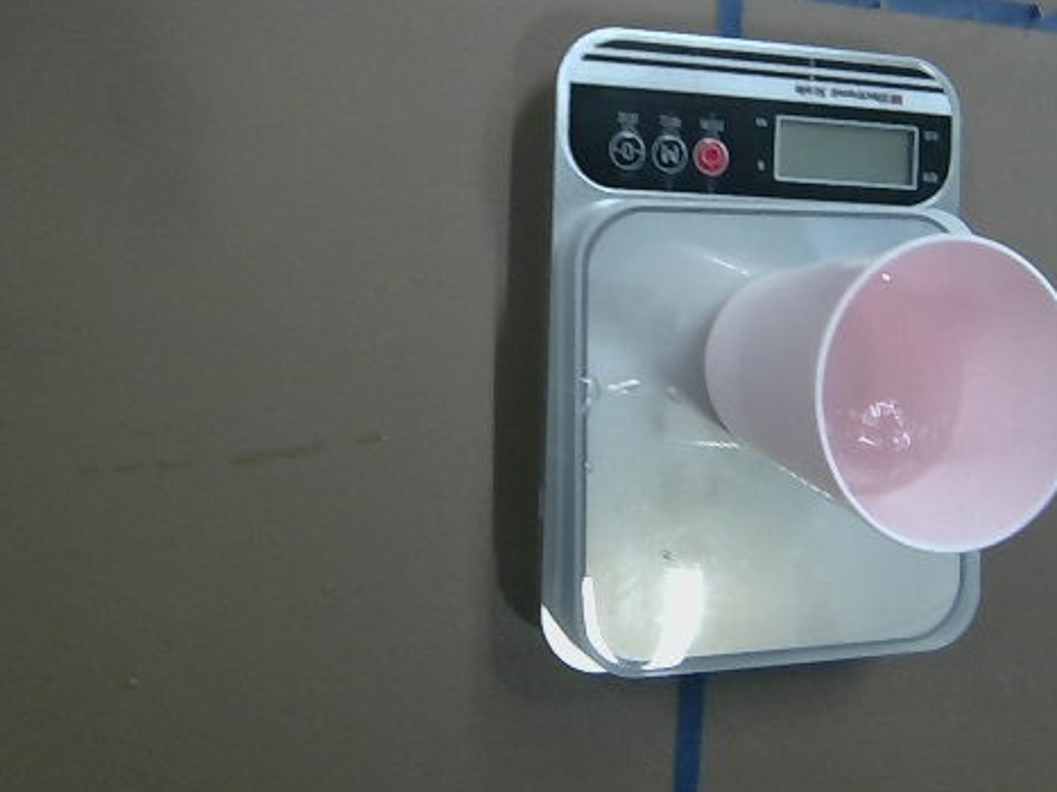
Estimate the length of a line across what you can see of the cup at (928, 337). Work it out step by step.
True size ≈ 7.5 cm
Opposite edges: (828, 494), (990, 243)
Size in the image = √((990 − 828)² + (494 − 243)²) = 299 px
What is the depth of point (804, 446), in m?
0.266
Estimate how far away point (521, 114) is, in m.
0.354
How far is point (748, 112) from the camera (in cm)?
35.2
